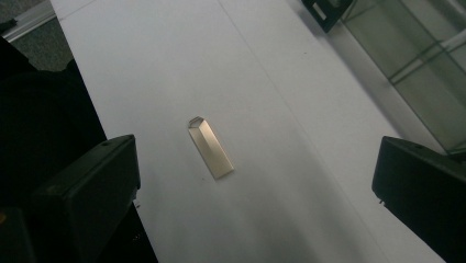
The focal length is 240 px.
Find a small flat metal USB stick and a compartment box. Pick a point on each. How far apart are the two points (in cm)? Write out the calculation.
Small flat metal USB stick: pixel (212, 149), depth ≈ 14.3 cm
Compartment box: pixel (408, 49), depth ≈ 11.2 cm
Gap in the image plane ≈ 10.7 cm
Depth gap = 14.3 - 11.2 = 3.1 cm
Total distance = √(gap in the image plane² + depth gap²) = √(10.7² + 3.1²) = 11.1 cm
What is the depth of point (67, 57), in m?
0.915
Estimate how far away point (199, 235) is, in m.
0.135
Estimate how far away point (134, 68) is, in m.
0.160
